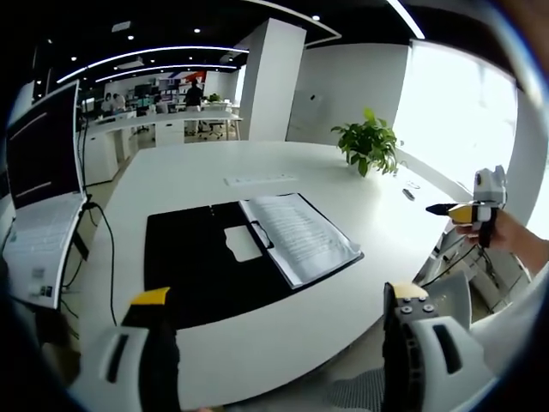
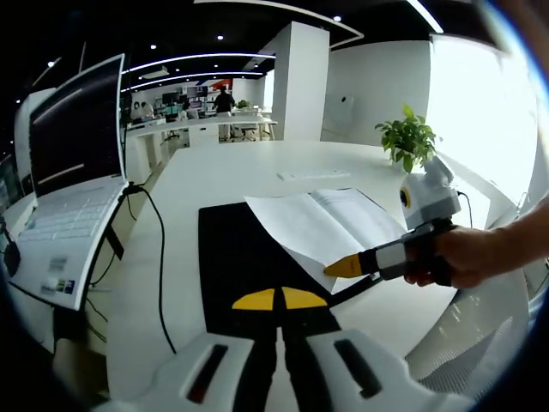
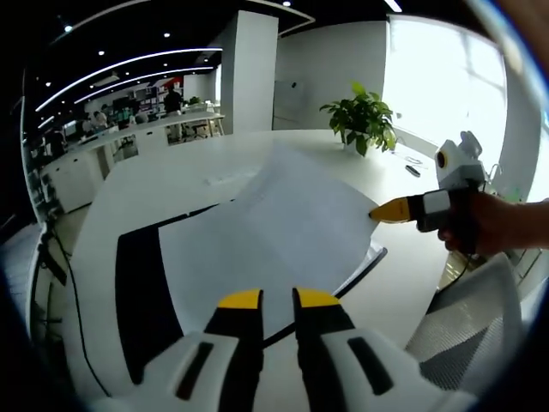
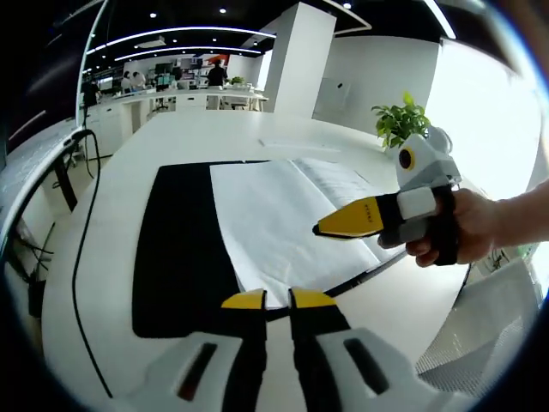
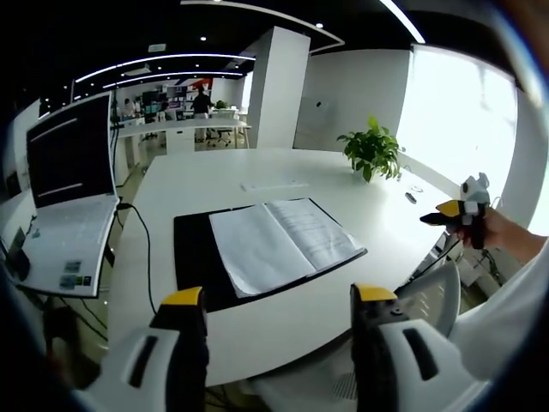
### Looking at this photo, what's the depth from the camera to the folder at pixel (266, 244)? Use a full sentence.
From where the picture was taken, the folder at pixel (266, 244) is about 0.45 meters away.

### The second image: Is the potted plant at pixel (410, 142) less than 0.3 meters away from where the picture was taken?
no

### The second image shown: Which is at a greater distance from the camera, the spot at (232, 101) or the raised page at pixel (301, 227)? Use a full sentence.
Of the spot at (232, 101) and the raised page at pixel (301, 227), the one farther from the camera is the spot at (232, 101).

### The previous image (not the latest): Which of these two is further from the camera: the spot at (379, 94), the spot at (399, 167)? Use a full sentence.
Comparing the spot at (379, 94) with the spot at (399, 167), the object at greater depth is the spot at (379, 94).

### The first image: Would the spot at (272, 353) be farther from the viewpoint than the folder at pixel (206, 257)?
no

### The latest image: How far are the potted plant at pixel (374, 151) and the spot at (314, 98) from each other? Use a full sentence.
The potted plant at pixel (374, 151) and the spot at (314, 98) are 3.09 meters apart.

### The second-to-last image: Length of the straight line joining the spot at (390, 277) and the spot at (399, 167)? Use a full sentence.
The estimated distance from the spot at (399, 167) to the spot at (390, 277) is 0.15 meters.

